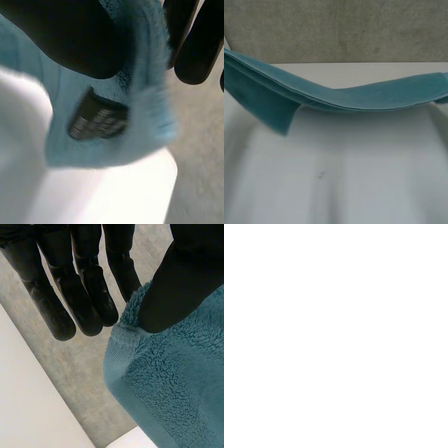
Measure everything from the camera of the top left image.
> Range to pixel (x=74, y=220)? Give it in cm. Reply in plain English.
That's 44.0 cm.
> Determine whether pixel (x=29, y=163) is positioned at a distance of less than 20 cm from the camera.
Nope
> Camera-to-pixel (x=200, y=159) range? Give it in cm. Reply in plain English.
Roughly 76.2 cm.
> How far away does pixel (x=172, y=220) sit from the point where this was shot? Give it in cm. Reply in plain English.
Looks like 87.2 cm.
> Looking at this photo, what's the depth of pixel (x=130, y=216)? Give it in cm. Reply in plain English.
About 52.9 cm.
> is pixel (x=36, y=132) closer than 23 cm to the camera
Nope
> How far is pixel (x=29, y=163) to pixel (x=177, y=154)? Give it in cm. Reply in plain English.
Looks like 45.7 cm.
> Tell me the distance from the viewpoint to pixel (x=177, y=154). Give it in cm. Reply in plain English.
78.2 cm from the camera.
